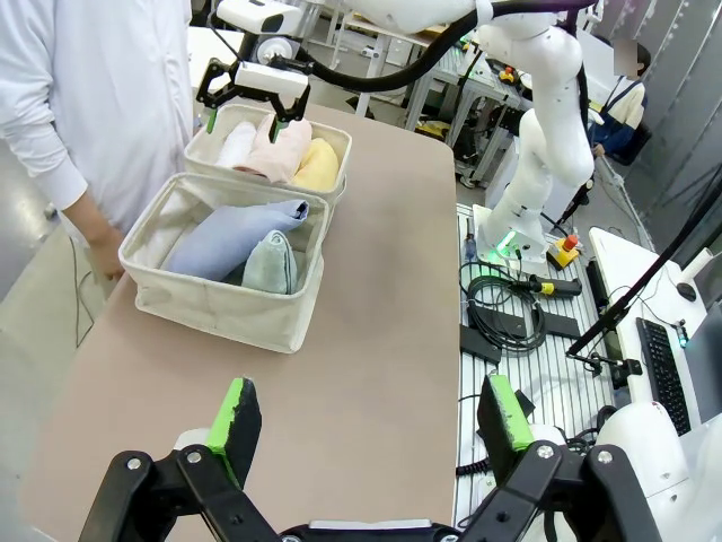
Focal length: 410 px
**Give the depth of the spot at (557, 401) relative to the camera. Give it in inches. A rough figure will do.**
33 inches

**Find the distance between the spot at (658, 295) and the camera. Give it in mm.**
1087 millimetres

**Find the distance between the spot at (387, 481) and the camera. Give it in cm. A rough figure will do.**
52 centimetres

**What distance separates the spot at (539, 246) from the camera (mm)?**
1098 millimetres

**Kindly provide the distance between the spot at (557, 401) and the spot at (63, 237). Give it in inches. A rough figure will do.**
85 inches

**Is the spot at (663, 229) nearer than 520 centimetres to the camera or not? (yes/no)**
yes

